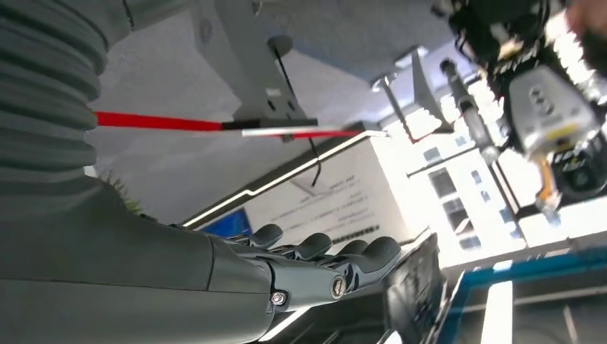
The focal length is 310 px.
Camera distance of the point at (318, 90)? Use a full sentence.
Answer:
The distance from the camera to the point at (318, 90) is 137.8 inches.
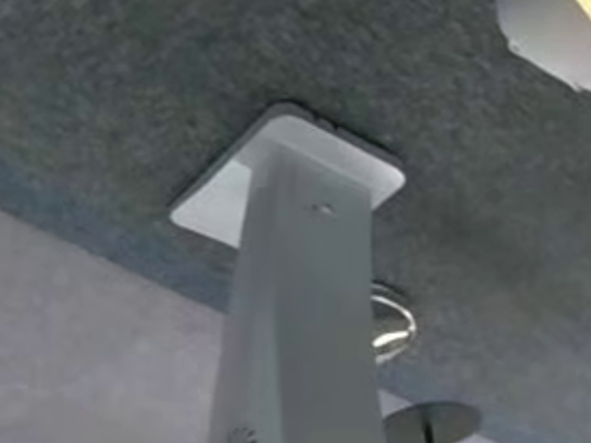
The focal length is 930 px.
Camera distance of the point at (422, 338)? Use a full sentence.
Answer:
The distance from the camera to the point at (422, 338) is 83.7 inches.
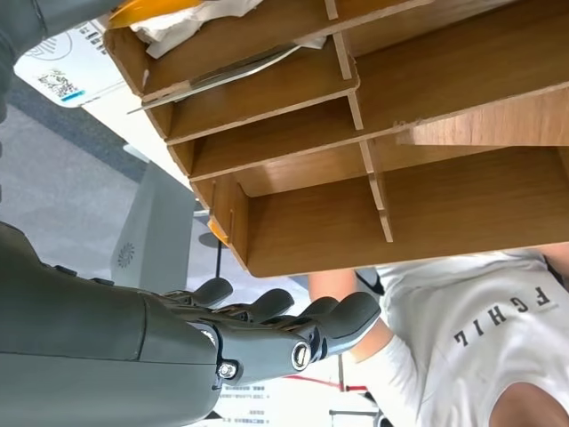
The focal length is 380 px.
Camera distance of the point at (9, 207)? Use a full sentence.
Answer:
The distance from the camera to the point at (9, 207) is 84.1 inches.
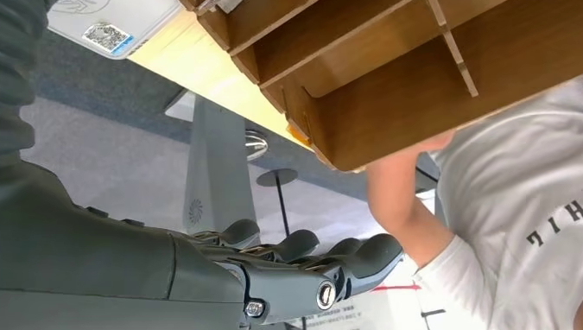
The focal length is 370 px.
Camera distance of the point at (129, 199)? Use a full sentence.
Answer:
The distance from the camera to the point at (129, 199) is 98.4 inches.
